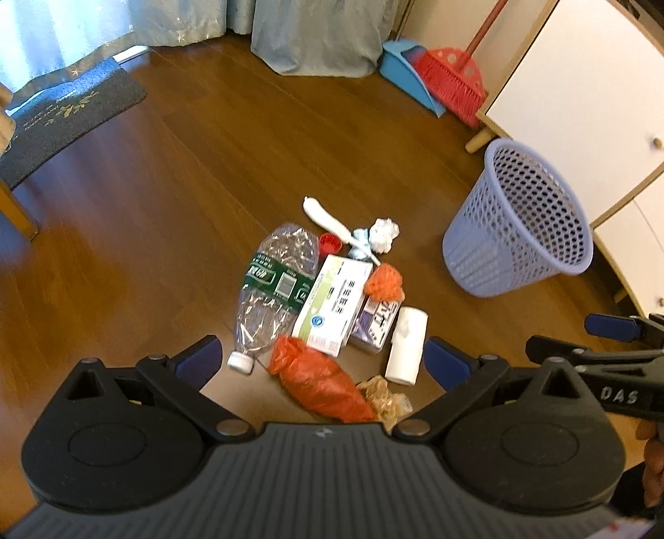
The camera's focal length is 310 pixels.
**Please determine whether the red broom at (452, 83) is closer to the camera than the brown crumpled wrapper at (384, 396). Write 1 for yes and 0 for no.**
0

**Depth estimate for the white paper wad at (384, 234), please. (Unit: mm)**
479 mm

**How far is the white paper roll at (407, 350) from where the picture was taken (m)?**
0.412 m

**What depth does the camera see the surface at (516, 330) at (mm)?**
492 mm

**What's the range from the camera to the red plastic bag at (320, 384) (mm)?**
356 mm

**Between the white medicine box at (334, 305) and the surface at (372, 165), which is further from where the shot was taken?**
the surface at (372, 165)

